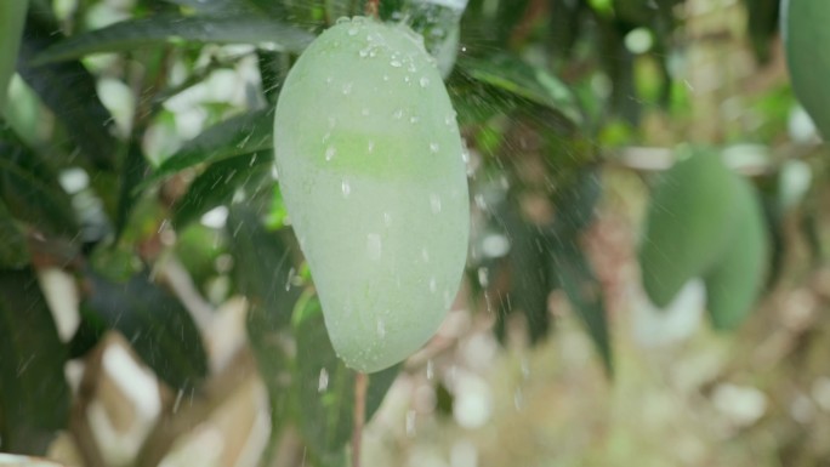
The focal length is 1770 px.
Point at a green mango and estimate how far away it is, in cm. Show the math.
Pixel: (374, 187)
Edges: (357, 17), (393, 364)
Size in the image = sqrt((393 - 357)^2 + (364 - 17)^2) = 349 px
True size ≈ 12.6 cm
Distance from the camera = focal length * true size / size in the image = 1770 * 12.6 / 349 = 63.9 cm
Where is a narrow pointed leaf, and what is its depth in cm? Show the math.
Pixel: (181, 33)
Edges: (38, 57), (310, 33)
Size in the image = sqrt((310 - 38)^2 + (57 - 33)^2) = 273 px
True size ≈ 12.7 cm
Distance from the camera = focal length * true size / size in the image = 1770 * 12.7 / 273 = 82.3 cm
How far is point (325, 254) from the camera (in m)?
0.637
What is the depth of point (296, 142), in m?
0.645
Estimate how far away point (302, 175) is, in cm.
64.0
